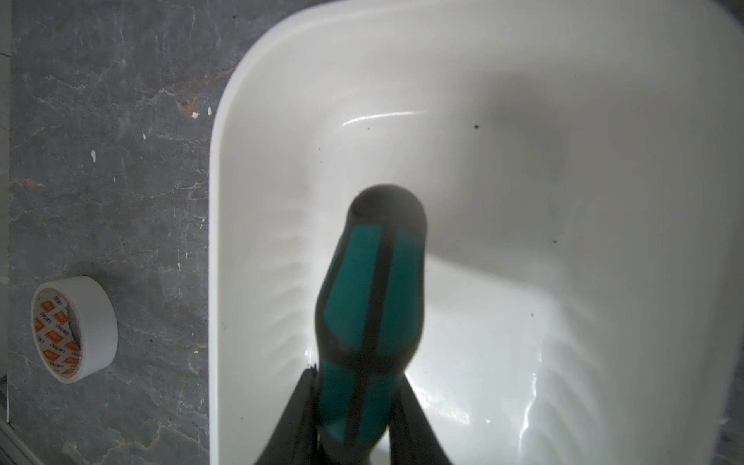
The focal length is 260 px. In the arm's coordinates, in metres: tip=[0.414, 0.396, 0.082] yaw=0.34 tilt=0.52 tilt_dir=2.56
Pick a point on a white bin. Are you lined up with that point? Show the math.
White bin: pixel (216, 201)
Where the gripper would land: (400, 317)
Error right in the picture ≈ -0.064 m
Error up in the picture ≈ 0.061 m
Picture right, in the arm's axes = (cos(yaw), sin(yaw)) = (cos(0.34), sin(0.34)) = (0.943, 0.333)
Picture up, in the arm's axes = (-sin(yaw), cos(yaw)) = (-0.333, 0.943)
Move = error right · picture right + error up · picture up = -0.064 · (0.943, 0.333) + 0.061 · (-0.333, 0.943) = (-0.081, 0.036) m
New position = tip + move = (0.414, 0.396) + (-0.081, 0.036) = (0.333, 0.432) m
Distance to move = √((-0.081)² + 0.036²) = 0.089 m
Lined up (within 0.02 m)? 0.089 ≥ 0.02, so no
